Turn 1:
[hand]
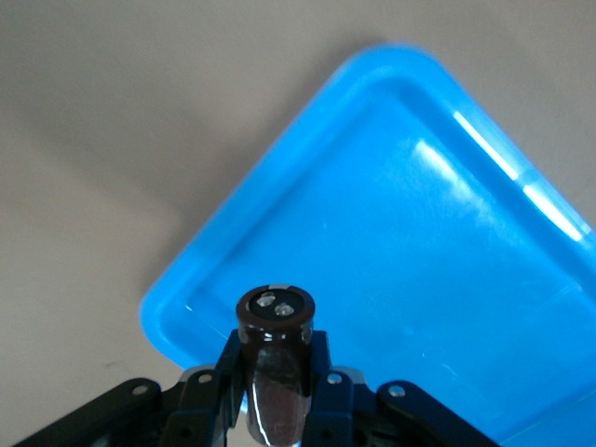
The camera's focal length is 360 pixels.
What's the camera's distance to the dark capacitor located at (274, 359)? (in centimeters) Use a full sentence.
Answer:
Measured from the camera, the dark capacitor located at (274, 359) is 12.8 centimetres away.
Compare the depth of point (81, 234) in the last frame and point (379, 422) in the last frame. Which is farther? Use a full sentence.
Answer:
Of the two, point (81, 234) in the last frame and point (379, 422) in the last frame, the farther is point (81, 234) in the last frame.
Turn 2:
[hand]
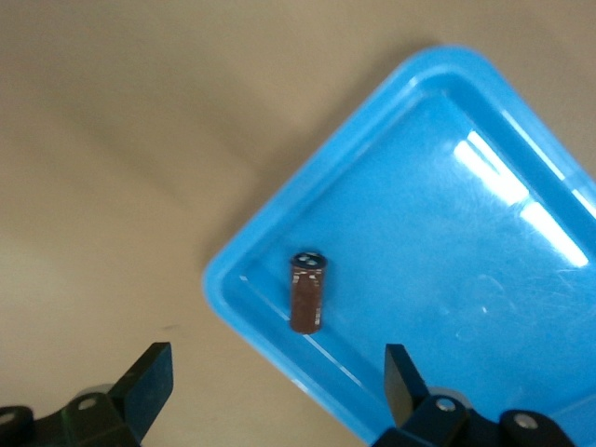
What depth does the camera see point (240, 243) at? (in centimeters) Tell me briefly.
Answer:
The range from the camera to point (240, 243) is 26.9 centimetres.
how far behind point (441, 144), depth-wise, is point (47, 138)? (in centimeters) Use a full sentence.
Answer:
Measured from the camera, point (47, 138) sits behind point (441, 144) by 5.2 centimetres.
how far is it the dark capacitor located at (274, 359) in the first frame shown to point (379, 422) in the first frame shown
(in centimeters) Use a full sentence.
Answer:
A straight line from the dark capacitor located at (274, 359) in the first frame shown to point (379, 422) in the first frame shown would be 4.1 centimetres long.
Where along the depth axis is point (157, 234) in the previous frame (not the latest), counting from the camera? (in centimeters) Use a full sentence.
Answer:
The distance from the camera to point (157, 234) in the previous frame (not the latest) is 26.8 centimetres.
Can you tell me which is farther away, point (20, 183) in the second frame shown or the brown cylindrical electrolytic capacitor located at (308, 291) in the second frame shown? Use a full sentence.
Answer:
Given point (20, 183) in the second frame shown and the brown cylindrical electrolytic capacitor located at (308, 291) in the second frame shown, the farther one from the lens is point (20, 183) in the second frame shown.
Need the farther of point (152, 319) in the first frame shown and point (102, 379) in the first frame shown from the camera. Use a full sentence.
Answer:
Ranking point (152, 319) in the first frame shown and point (102, 379) in the first frame shown by depth, the farther comes out as point (102, 379) in the first frame shown.
